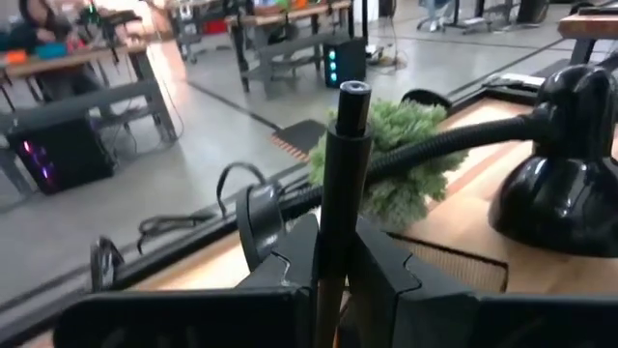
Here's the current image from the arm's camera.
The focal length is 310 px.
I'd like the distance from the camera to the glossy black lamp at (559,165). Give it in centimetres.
27.9
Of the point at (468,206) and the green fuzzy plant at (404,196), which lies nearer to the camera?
green fuzzy plant at (404,196)
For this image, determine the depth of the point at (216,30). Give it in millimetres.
5213
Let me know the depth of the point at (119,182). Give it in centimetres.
228.5
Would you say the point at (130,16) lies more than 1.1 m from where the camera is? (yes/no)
yes
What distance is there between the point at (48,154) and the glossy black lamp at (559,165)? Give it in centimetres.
279.8
